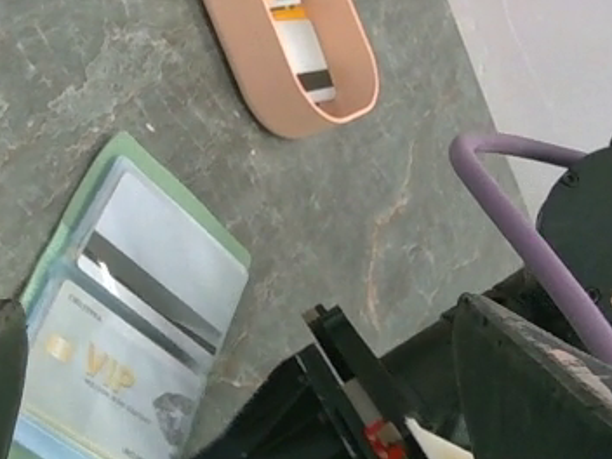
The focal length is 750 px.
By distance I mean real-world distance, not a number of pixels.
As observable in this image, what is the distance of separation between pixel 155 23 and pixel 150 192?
11.3 centimetres

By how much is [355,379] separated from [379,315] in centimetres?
22.9

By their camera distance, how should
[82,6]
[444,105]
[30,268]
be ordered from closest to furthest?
[30,268] < [82,6] < [444,105]

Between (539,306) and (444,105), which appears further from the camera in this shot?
(444,105)

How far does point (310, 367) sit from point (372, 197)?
0.245m

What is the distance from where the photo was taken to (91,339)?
30.7cm

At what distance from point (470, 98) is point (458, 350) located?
617 mm

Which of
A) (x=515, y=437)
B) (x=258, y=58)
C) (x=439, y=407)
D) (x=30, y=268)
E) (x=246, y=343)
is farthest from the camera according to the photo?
(x=258, y=58)

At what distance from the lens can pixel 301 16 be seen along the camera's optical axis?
0.499m

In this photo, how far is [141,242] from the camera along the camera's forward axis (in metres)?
0.336

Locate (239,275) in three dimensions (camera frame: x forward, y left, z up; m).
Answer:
(0.388, 0.035, -0.024)

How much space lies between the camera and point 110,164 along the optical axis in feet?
1.152

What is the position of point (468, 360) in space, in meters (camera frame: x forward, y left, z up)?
(0.140, -0.029, -0.024)

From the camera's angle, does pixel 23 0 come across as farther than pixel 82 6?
No

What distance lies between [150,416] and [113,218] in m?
0.090

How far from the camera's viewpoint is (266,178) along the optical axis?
17.63 inches

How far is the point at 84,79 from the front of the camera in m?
0.352

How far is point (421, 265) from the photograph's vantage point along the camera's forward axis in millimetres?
572

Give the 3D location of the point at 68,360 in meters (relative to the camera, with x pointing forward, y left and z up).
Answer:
(0.297, 0.096, -0.053)

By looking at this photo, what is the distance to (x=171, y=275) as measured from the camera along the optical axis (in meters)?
0.347

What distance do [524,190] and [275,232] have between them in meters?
0.440

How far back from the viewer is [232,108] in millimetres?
437

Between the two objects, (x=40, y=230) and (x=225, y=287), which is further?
(x=225, y=287)
